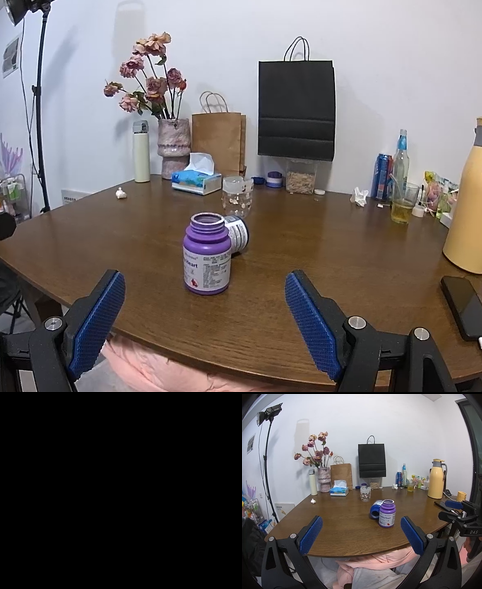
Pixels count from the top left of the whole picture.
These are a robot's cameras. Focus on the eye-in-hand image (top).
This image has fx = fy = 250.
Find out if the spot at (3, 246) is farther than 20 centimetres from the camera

yes

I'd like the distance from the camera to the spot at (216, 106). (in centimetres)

That's 93.5 centimetres.

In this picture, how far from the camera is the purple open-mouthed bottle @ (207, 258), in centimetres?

Maybe 29.4 centimetres.

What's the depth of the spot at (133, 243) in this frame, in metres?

Roughly 0.433 metres from the viewpoint.

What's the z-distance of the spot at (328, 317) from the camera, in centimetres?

Its depth is about 8.1 centimetres.

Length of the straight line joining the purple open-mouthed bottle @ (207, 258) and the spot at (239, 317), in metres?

Around 0.082 metres, point to point.

